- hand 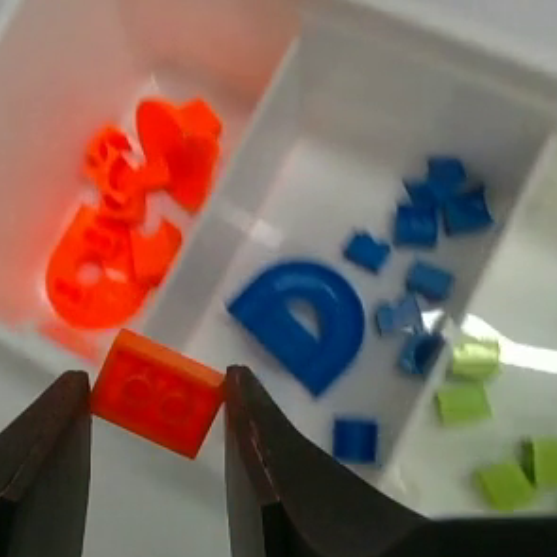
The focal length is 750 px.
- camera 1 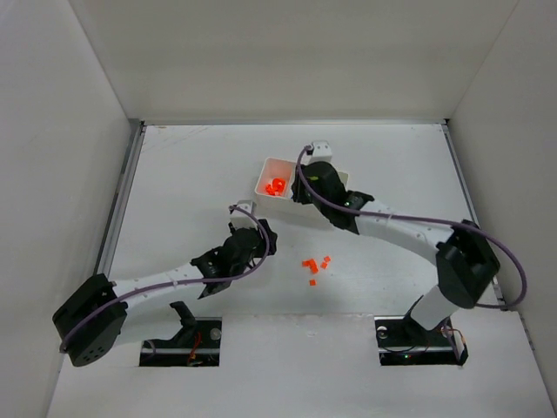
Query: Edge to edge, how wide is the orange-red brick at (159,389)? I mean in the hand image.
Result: Approximately 2.2 cm
